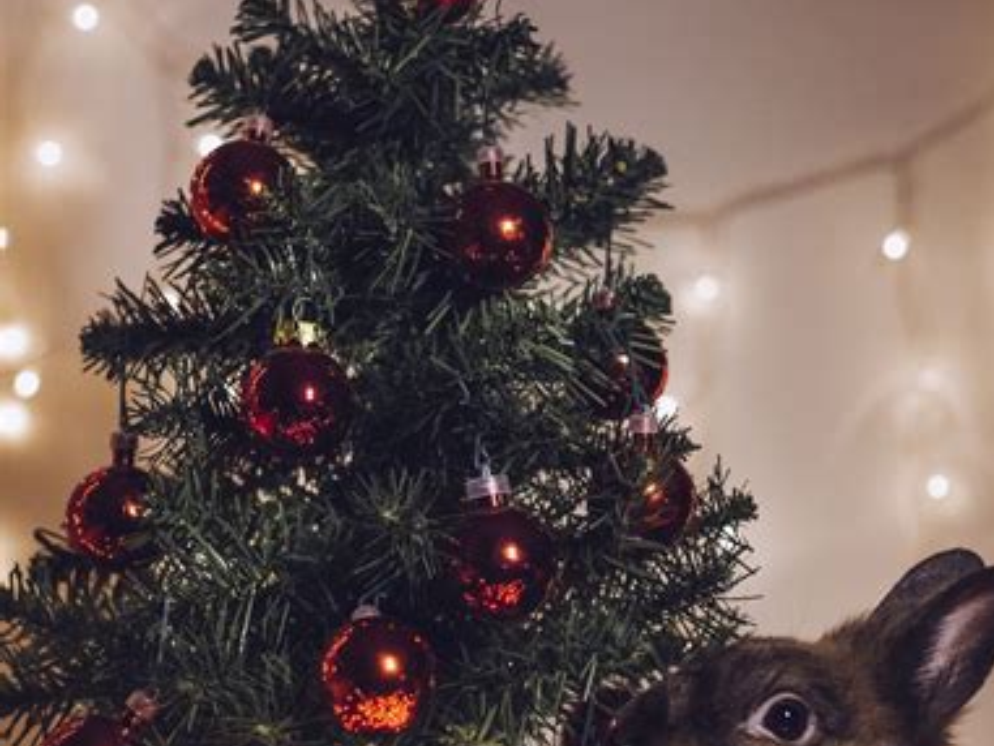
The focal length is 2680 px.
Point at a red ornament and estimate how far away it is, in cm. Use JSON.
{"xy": [502, 551], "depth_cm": 95.3}
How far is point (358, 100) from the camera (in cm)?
104.1
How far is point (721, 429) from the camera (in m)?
1.44
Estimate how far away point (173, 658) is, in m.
0.99
